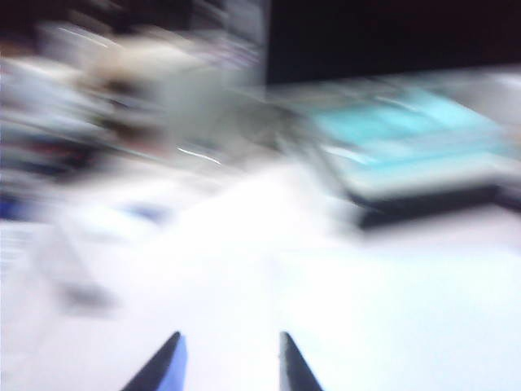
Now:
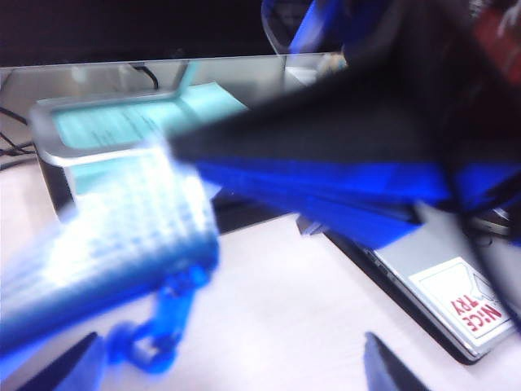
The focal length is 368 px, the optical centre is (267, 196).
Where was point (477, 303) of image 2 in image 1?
out of view
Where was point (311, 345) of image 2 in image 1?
out of view
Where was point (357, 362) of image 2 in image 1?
out of view
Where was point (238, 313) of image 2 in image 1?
[478, 285]
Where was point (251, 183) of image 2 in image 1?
moved
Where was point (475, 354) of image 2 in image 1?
out of view
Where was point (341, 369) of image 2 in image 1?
out of view
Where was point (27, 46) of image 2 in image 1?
[331, 65]
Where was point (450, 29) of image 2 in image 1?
out of view
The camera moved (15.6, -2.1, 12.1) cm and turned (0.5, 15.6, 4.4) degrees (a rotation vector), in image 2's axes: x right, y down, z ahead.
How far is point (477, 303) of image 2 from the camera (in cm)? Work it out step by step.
Match in image 1: out of view, so can't triangulate
Estimated depth: about 39.1 cm
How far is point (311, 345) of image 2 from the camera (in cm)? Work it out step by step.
Match in image 1: out of view, so can't triangulate
Estimated depth: about 34.6 cm
